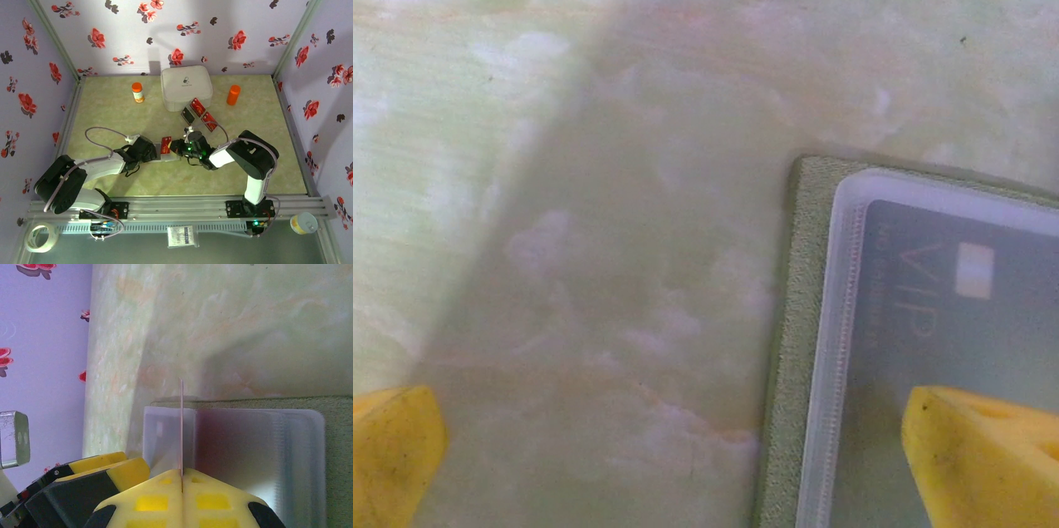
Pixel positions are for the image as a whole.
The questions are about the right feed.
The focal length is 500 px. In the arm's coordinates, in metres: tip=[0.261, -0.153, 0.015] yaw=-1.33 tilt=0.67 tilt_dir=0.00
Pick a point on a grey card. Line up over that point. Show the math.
Grey card: pixel (962, 315)
Spot straight below the gripper: (661, 376)
Gap right in the image ≈ 0.066 m
Gap up in the image ≈ 0.012 m
Image right, in the arm's axes = (cos(yaw), sin(yaw)) = (cos(-1.33), sin(-1.33)) = (0.238, -0.971)
Image up, in the arm's axes = (-sin(yaw), cos(yaw)) = (0.971, 0.238)
Move = gap right · image right + gap up · image up = 0.066 · (0.238, -0.971) + 0.012 · (0.971, 0.238) = (0.027, -0.061) m
Goal = tip + move = (0.261, -0.153) + (0.027, -0.061) = (0.288, -0.214) m
Length of the move = √(0.027² + (-0.061)²) = 0.067 m
Lined up before moving (within 0.02 m)? 0.067 ≥ 0.02, so no
